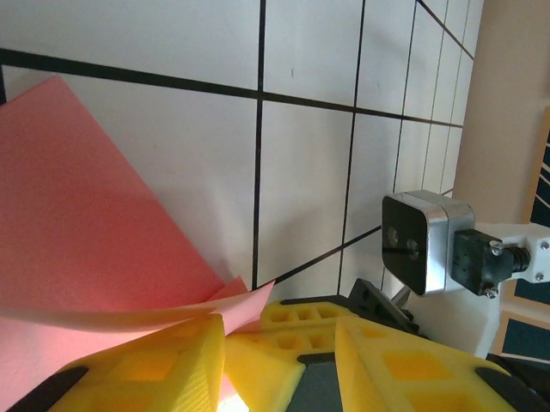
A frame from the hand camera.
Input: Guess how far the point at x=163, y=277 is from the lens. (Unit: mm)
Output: 133 millimetres
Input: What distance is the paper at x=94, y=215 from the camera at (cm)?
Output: 10.8 centimetres
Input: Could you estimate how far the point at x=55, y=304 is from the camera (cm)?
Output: 10.3 centimetres
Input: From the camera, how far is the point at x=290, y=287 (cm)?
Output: 20.9 centimetres
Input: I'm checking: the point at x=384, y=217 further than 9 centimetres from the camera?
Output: yes
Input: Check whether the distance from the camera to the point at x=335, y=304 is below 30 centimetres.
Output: yes
